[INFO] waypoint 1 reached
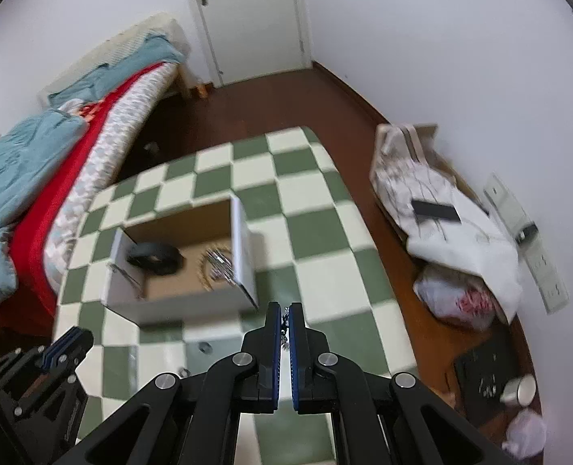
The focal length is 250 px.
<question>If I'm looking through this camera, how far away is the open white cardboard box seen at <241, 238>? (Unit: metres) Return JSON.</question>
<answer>{"estimate_m": 0.27}</answer>
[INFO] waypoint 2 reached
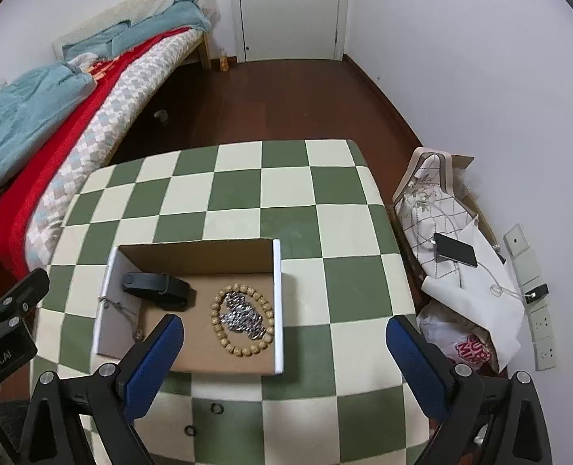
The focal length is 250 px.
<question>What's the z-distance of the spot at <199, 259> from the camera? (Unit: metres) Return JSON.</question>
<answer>{"estimate_m": 0.25}</answer>
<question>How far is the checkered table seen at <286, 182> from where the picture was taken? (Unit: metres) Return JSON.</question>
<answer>{"estimate_m": 0.37}</answer>
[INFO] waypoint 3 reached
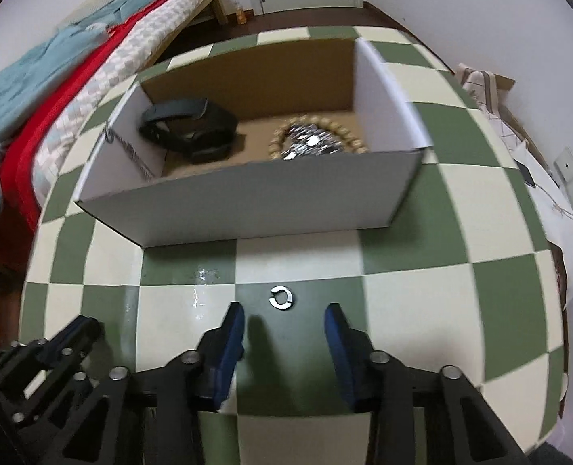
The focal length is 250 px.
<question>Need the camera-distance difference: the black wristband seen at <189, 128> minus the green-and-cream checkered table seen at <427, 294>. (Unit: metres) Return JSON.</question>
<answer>{"estimate_m": 0.07}</answer>
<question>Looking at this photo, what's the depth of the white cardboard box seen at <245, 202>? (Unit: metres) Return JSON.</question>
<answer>{"estimate_m": 0.12}</answer>
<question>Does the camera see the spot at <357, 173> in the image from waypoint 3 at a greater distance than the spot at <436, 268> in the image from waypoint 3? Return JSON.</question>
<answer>{"estimate": false}</answer>
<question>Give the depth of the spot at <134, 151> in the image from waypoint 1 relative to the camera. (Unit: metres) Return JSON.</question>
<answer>{"estimate_m": 1.51}</answer>
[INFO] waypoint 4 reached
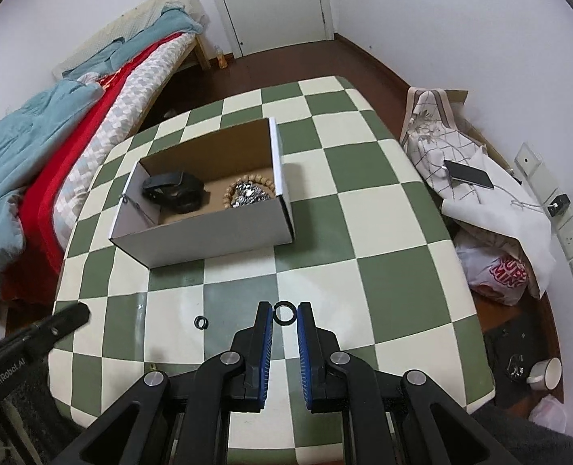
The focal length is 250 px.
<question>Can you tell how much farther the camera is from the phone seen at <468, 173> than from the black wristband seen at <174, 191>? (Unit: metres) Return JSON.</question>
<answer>{"estimate_m": 0.27}</answer>
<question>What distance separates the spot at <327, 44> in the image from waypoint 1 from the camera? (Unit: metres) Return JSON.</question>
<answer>{"estimate_m": 1.50}</answer>
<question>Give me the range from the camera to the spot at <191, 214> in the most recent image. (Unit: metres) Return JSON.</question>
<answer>{"estimate_m": 0.29}</answer>
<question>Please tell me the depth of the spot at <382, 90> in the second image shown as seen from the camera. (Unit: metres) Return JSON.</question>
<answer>{"estimate_m": 1.33}</answer>
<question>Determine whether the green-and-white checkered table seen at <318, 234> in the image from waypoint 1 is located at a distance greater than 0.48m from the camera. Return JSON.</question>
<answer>{"estimate": false}</answer>
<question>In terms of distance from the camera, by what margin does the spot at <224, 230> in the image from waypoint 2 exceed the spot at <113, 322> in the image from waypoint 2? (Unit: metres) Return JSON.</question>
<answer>{"estimate_m": 0.12}</answer>
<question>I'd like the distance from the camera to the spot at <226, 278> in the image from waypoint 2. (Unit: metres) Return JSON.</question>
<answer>{"estimate_m": 0.28}</answer>
